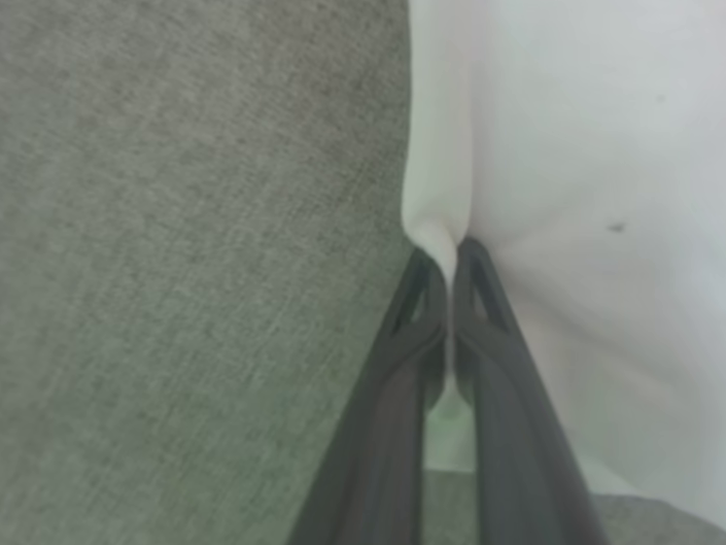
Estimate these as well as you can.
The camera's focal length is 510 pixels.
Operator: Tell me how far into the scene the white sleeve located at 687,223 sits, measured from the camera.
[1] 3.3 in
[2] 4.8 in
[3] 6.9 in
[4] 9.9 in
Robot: 1
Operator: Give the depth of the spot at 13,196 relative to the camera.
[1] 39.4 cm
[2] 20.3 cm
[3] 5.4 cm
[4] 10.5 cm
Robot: 4
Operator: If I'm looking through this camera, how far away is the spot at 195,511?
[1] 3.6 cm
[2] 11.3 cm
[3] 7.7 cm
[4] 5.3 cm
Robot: 2
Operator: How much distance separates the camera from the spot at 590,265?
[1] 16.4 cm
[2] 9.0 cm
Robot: 2
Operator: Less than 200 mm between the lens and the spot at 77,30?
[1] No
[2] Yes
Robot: 2
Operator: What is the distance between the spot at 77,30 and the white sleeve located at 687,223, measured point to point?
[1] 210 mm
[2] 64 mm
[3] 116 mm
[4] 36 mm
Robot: 3
